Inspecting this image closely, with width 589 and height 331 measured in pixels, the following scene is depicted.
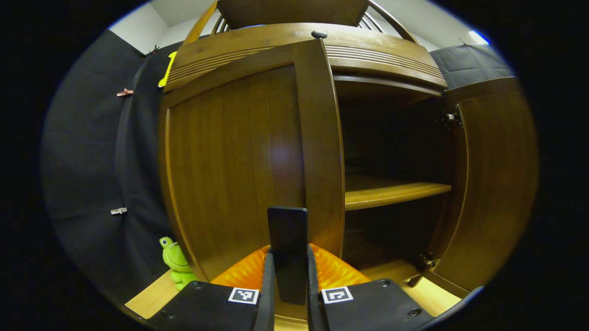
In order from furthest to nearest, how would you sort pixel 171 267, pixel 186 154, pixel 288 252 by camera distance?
pixel 171 267
pixel 186 154
pixel 288 252

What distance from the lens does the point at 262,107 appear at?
0.529 feet

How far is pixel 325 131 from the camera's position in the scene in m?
0.145

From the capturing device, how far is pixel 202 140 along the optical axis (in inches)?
7.43

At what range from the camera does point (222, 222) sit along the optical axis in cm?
18.9

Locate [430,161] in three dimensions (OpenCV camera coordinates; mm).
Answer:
(325, -12, 306)

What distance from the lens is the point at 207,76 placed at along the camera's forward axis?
175 millimetres

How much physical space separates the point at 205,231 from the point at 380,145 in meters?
0.596

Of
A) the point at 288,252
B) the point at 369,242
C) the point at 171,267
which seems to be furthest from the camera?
the point at 369,242

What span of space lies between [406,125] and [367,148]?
0.616ft

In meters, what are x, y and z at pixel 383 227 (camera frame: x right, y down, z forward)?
(0.350, 0.273, 0.550)

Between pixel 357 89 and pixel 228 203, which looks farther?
pixel 357 89

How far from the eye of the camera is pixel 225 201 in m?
0.184

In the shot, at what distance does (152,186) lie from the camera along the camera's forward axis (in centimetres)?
61.3

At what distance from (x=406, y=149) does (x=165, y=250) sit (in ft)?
2.610

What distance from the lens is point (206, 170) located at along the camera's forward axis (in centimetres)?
19.0

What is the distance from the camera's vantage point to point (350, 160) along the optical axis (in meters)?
0.561

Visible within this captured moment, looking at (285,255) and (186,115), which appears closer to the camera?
(285,255)

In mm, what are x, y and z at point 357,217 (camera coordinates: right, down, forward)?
(252, 232, 607)

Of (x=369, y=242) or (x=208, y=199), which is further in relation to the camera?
(x=369, y=242)

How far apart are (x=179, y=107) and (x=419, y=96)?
1.492 ft

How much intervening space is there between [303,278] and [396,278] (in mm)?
386

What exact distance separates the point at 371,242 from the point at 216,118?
2.081ft
